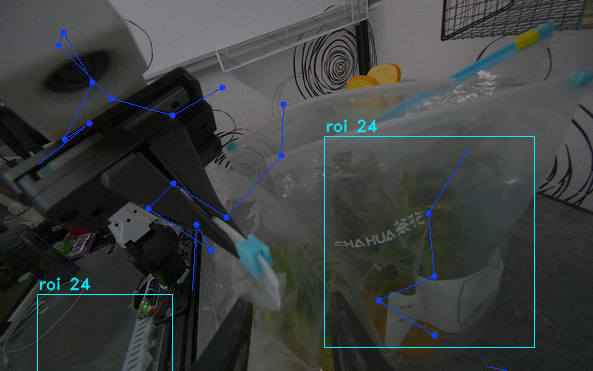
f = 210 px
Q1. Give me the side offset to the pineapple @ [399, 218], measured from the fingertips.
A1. Right 81 mm.

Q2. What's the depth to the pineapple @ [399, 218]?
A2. ~155 mm.

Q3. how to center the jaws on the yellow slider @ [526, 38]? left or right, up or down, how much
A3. Right 209 mm / up 114 mm.

